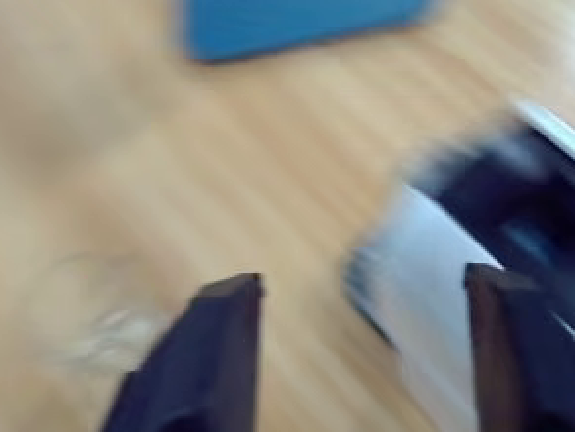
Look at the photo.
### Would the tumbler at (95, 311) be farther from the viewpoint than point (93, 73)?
no

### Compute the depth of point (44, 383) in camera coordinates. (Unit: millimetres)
approx. 445 millimetres

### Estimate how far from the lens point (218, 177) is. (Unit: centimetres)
approx. 50.0 centimetres

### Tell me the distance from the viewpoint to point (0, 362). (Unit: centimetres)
approx. 46.0 centimetres

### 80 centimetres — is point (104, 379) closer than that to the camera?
yes

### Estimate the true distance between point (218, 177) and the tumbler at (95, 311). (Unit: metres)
approx. 0.144 metres

